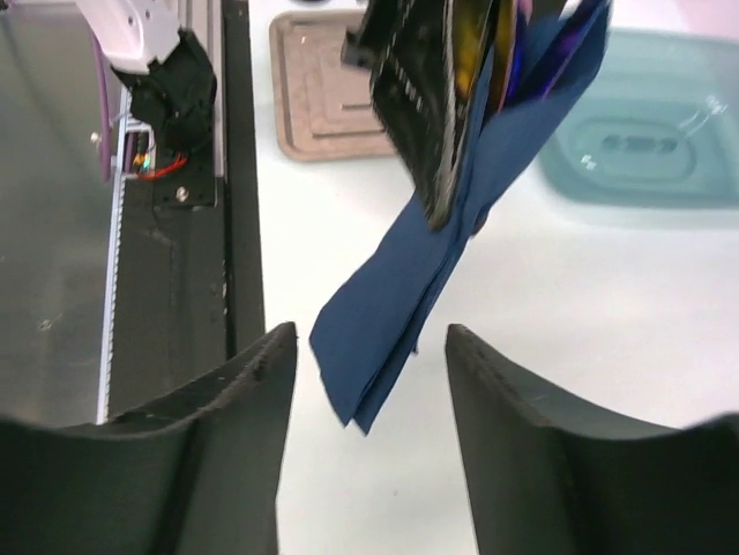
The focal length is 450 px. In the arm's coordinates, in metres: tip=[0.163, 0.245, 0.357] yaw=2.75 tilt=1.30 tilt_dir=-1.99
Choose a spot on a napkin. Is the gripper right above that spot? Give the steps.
Napkin: pixel (365, 332)
Where the gripper would land: (359, 368)
Error right in the picture ≈ 0.003 m
Error up in the picture ≈ 0.019 m
Picture right, in the arm's axes = (cos(yaw), sin(yaw)) = (cos(2.75), sin(2.75)) = (-0.924, 0.382)
Picture up, in the arm's axes = (-sin(yaw), cos(yaw)) = (-0.382, -0.924)
Move = error right * picture right + error up * picture up = 0.003 * (-0.924, 0.382) + 0.019 * (-0.382, -0.924) = (-0.010, -0.016) m
New position = tip + move = (0.163, 0.245) + (-0.010, -0.016) = (0.153, 0.229) m
Distance to move = sqrt((-0.010)^2 + (-0.016)^2) = 0.019 m
Lined up (within 0.02 m)? 0.019 < 0.02, so yes
